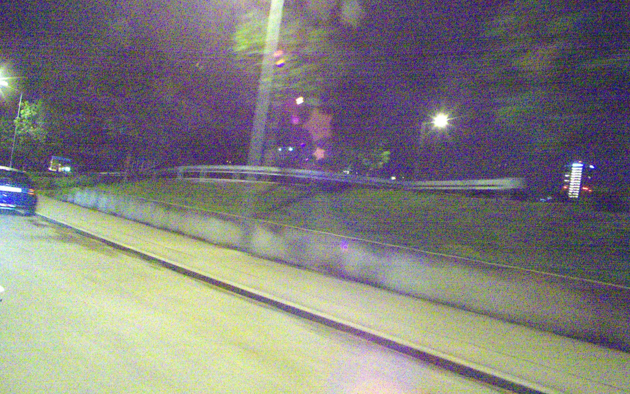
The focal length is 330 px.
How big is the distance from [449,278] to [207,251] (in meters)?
5.96

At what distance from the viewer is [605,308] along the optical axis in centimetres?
506

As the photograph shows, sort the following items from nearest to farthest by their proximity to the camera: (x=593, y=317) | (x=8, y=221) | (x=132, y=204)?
(x=593, y=317), (x=8, y=221), (x=132, y=204)

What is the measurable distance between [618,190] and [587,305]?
16.9 feet

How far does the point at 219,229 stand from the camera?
10.0 meters

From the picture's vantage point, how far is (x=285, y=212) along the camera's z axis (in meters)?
9.68

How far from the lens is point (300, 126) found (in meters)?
13.1

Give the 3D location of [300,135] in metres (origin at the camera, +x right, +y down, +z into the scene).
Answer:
(-1.03, -4.16, 23.70)

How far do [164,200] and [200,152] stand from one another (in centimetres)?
2675

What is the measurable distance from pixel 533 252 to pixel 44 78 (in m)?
56.0

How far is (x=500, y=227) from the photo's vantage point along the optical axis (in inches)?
296

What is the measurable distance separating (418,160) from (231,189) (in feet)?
71.8

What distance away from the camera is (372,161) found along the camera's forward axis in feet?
119

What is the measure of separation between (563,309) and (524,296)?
556mm

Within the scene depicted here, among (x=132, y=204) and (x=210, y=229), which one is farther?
(x=132, y=204)

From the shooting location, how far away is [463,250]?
21.5ft

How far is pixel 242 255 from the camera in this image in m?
8.92

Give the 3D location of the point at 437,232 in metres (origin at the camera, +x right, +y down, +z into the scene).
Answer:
(2.82, 0.78, 7.68)

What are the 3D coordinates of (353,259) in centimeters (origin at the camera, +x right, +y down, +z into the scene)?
(87, 135, 741)

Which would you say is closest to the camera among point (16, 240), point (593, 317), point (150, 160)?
point (593, 317)

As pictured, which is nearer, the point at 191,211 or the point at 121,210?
the point at 191,211

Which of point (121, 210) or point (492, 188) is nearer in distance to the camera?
point (492, 188)

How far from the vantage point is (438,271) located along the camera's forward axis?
6.41m
